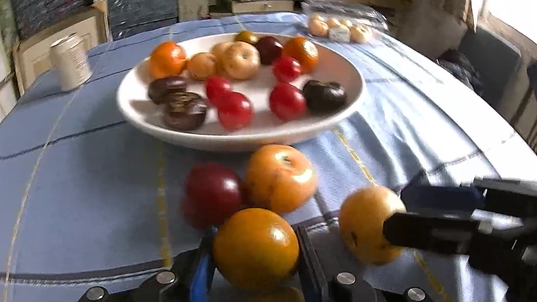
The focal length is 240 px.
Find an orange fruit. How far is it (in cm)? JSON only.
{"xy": [256, 246], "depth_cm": 9.0}
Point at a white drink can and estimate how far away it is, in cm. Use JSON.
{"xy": [68, 56], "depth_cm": 25.9}
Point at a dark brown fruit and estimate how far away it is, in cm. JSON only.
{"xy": [184, 109], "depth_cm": 18.3}
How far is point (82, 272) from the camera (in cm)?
11.9
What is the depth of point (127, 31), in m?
1.012
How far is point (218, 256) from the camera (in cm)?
9.5
